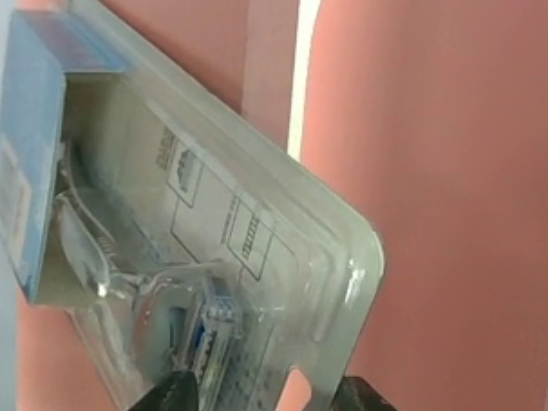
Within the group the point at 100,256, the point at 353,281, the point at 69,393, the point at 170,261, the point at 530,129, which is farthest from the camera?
the point at 530,129

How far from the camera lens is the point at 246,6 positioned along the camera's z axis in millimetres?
177

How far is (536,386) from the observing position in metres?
0.296

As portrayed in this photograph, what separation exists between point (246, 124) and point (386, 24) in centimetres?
22.5

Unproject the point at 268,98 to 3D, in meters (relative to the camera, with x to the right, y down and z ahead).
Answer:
(-0.001, -0.026, 0.178)

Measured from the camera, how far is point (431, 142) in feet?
1.132

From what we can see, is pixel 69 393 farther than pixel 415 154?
No

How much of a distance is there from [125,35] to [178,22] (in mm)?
25

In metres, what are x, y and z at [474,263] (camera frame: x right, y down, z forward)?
(0.091, 0.027, 0.324)

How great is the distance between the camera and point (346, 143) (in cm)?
39.1

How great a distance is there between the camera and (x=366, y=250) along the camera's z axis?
12.7 centimetres

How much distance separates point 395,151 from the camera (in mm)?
363

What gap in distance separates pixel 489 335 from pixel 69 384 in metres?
0.183

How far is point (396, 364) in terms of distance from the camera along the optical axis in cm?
35.9

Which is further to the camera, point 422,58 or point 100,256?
point 422,58

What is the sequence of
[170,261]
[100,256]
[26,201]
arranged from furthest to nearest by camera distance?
1. [26,201]
2. [100,256]
3. [170,261]

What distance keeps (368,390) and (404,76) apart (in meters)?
0.256

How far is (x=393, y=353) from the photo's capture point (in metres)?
0.362

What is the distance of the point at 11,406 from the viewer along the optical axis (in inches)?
33.35

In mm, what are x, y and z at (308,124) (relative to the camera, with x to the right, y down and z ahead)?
(20, -46, 417)

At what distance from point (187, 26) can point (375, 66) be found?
0.193 metres

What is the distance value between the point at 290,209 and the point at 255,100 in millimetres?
45

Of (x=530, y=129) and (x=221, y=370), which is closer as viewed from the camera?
(x=221, y=370)
